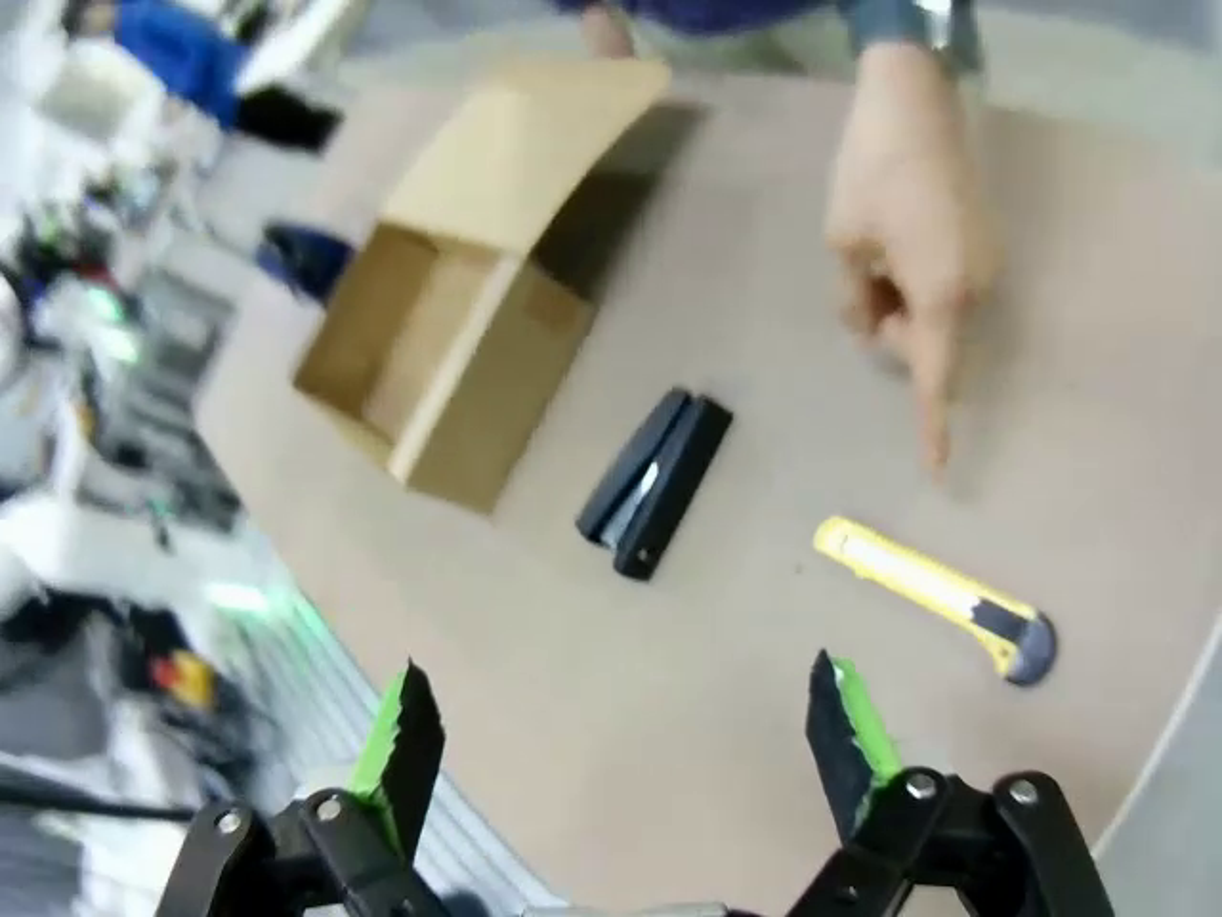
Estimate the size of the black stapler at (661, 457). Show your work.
Real span ≈ 10.7 cm
Edges: (613, 550), (693, 396)
Span in the image = √((693 - 613)² + (550 - 396)²) = 174 px
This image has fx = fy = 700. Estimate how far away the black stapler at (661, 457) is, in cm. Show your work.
Depth = focal length × real span / span in the image = 700 × 10.7 / 174 = 43.0 cm
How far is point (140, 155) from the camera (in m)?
4.237
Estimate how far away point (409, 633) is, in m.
0.544
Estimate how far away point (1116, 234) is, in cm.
31.0
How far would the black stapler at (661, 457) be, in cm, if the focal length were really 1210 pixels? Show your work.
Depth = focal length × real span / span in the image = 1210 × 10.7 / 174 = 74.4 cm
